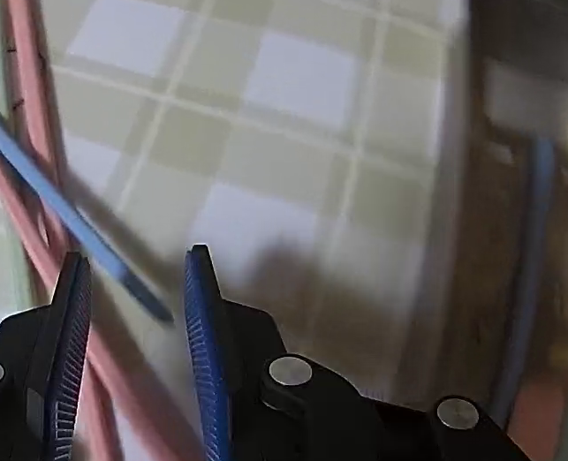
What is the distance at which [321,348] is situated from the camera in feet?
0.512

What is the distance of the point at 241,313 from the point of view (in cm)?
10.2

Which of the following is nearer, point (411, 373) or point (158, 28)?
point (411, 373)

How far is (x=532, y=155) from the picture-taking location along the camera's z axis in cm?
18.5

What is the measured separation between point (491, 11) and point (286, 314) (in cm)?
12.3

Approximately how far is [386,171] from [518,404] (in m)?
0.088

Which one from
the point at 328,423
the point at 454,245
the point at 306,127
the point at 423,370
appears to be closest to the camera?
the point at 328,423

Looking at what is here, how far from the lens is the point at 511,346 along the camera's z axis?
16.2 cm

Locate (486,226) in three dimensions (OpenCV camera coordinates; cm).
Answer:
(6.9, 0.1, 17.5)

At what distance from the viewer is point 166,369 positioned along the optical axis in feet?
0.486

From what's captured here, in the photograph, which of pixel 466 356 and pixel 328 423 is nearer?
pixel 328 423

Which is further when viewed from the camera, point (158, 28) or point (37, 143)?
point (158, 28)

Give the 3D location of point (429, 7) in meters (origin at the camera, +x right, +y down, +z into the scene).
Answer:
(0.063, -0.085, 0.203)

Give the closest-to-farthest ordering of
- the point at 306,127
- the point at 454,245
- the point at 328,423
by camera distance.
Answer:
1. the point at 328,423
2. the point at 454,245
3. the point at 306,127

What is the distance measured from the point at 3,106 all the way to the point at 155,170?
2.31 inches

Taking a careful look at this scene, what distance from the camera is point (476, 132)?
0.455 feet

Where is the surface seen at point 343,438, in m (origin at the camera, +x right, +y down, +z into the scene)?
(0.010, 0.029, 0.073)

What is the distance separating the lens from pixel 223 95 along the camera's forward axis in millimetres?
177

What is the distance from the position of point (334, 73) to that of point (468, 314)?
93mm

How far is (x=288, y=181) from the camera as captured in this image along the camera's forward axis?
17.1cm

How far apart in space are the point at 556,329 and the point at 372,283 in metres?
0.070

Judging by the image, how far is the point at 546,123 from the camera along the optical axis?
0.192 meters

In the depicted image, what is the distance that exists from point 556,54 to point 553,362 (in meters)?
0.109
